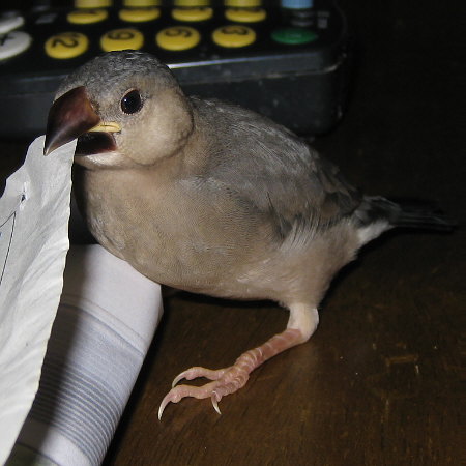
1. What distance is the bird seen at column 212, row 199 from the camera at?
0.266 m.
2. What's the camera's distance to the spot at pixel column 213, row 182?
0.269 m.
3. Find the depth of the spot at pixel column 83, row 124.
0.244 m.
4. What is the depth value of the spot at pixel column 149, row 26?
0.351 m.
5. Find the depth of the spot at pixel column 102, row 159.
0.258 m.
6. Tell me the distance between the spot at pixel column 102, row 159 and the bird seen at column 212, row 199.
0.028 m.
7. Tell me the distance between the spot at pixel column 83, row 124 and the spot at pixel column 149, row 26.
0.115 m.
